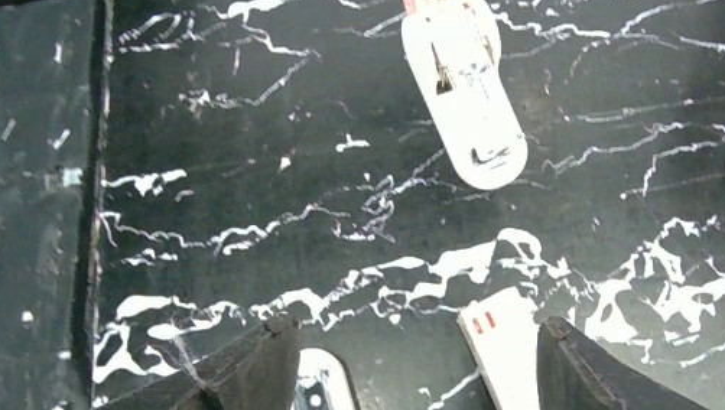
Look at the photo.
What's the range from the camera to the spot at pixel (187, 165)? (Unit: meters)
0.336

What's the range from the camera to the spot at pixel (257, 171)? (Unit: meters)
0.326

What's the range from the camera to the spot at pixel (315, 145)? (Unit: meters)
0.324

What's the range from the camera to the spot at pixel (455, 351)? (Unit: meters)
0.273

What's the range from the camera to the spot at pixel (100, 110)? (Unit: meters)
0.361

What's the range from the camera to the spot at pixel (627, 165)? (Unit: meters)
0.285

